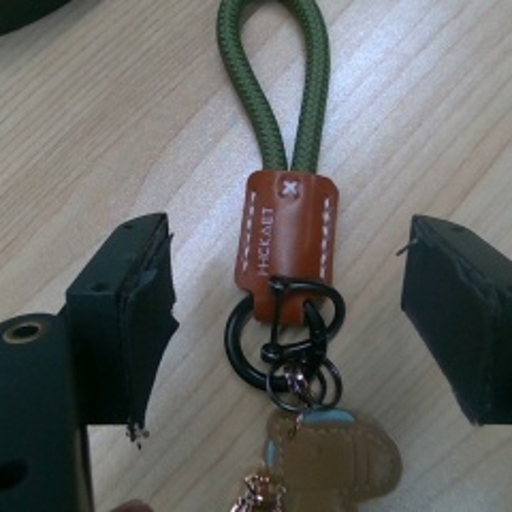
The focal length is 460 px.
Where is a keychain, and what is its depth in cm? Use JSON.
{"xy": [331, 468], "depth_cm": 12.1}
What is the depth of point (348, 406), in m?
0.128
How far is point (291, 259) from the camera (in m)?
0.122
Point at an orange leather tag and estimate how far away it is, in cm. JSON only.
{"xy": [289, 197], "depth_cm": 12.5}
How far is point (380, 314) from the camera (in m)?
0.132
